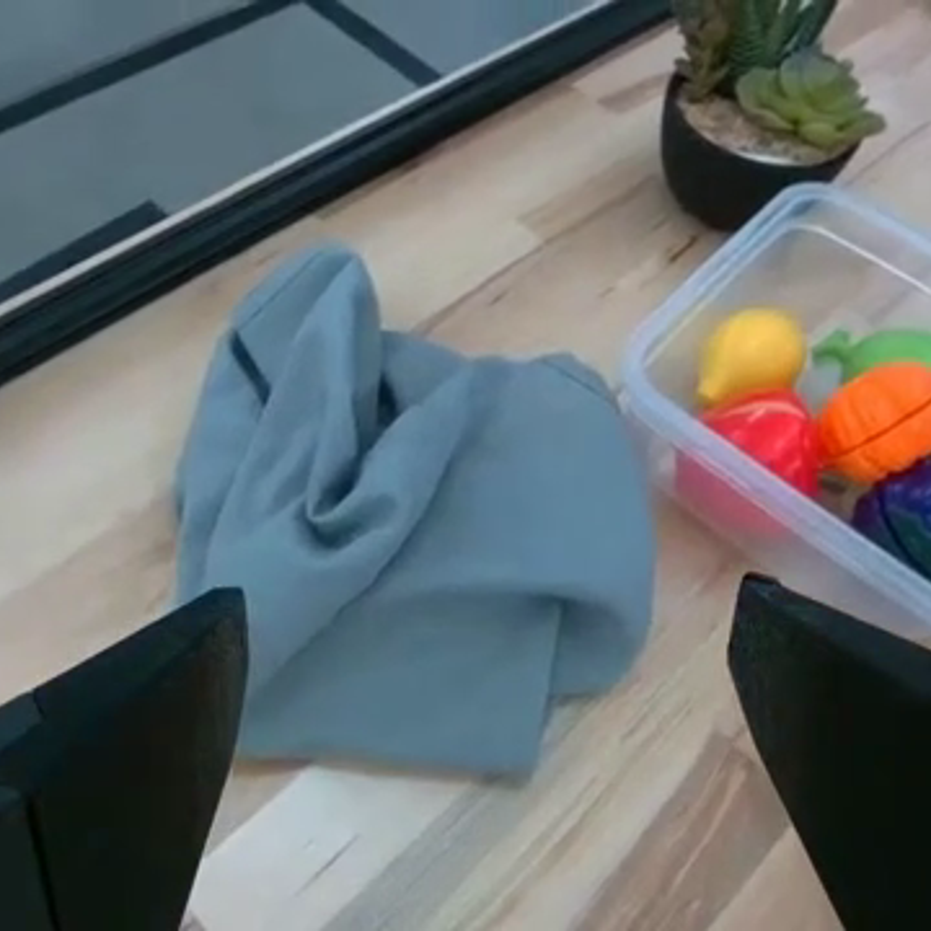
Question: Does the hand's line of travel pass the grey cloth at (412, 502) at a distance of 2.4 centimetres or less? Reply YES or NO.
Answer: NO

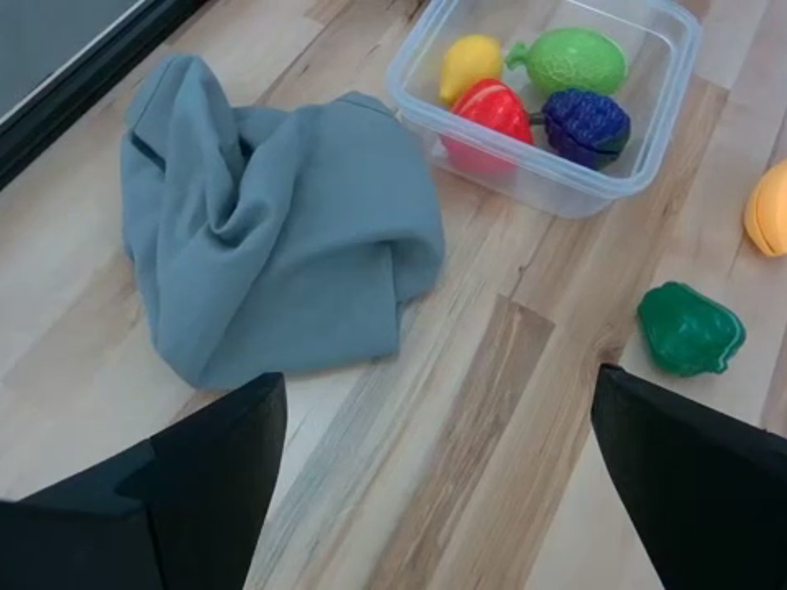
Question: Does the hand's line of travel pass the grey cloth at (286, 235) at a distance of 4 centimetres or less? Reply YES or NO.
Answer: NO

